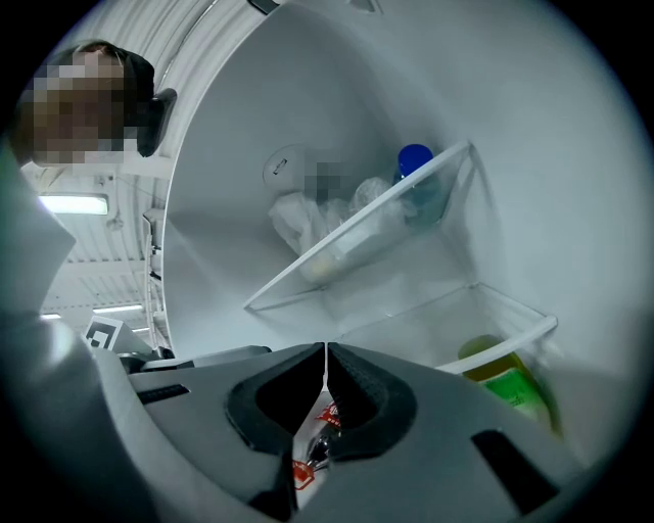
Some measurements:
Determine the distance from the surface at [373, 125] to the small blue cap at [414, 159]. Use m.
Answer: approx. 0.188 m
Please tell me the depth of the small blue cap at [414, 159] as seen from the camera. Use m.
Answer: approx. 0.144 m
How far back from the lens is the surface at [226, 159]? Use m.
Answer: approx. 0.207 m
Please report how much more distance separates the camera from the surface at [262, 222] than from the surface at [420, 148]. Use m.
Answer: approx. 0.250 m
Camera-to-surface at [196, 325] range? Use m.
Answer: approx. 0.209 m
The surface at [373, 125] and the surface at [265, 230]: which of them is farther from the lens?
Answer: the surface at [265, 230]
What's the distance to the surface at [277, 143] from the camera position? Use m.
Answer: approx. 0.221 m
